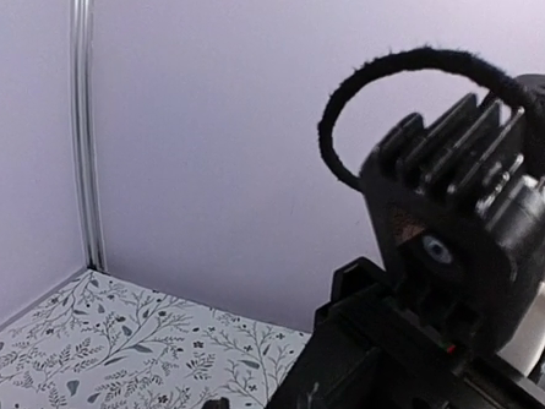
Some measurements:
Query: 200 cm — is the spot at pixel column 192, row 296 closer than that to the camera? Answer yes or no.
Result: yes
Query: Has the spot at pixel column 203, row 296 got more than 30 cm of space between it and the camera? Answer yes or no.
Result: yes
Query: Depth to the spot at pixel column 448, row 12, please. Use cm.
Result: Roughly 50.9 cm from the viewpoint.
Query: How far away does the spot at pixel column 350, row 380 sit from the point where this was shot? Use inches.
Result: I'd estimate 4.5 in.
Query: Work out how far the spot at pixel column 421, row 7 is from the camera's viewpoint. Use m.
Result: 0.520 m from the camera.
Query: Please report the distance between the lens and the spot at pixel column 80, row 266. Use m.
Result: Maybe 0.822 m.
